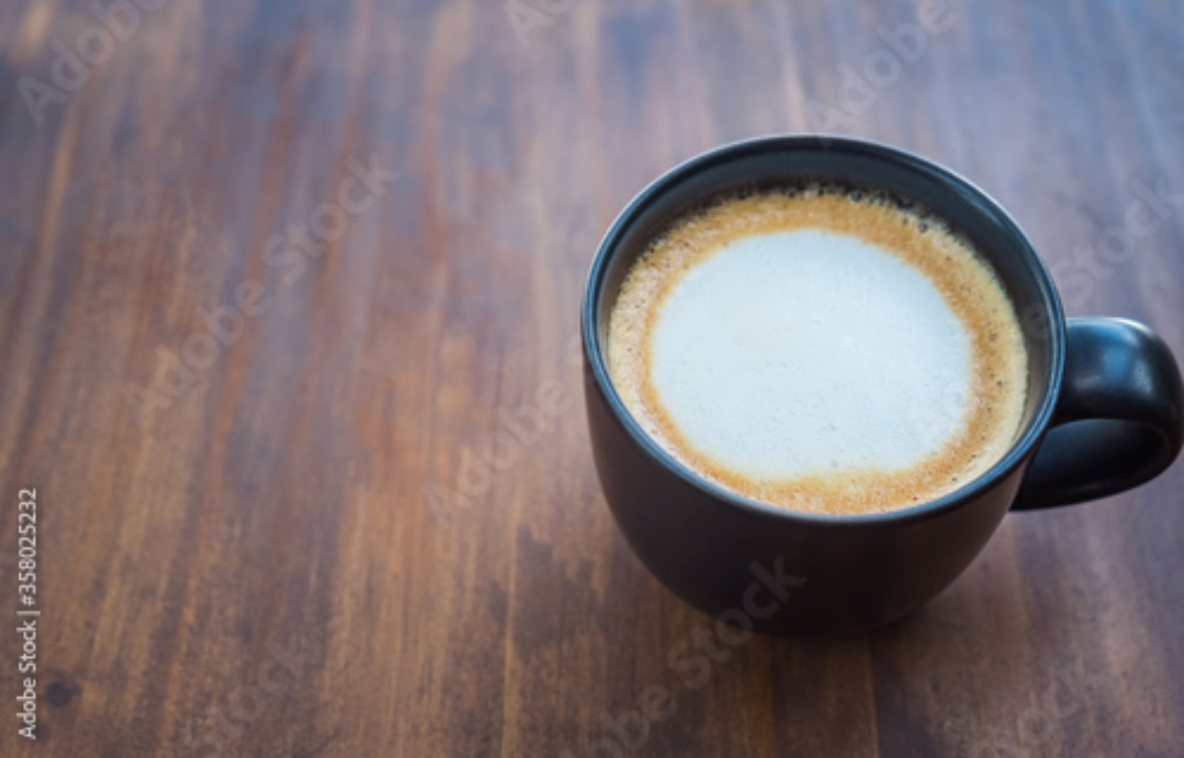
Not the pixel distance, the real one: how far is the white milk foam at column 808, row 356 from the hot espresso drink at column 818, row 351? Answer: Around 0.2 centimeters
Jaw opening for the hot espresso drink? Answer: Around 8.1 centimeters
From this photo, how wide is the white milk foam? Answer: Around 6.2 centimeters
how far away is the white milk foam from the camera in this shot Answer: Around 38.5 centimeters
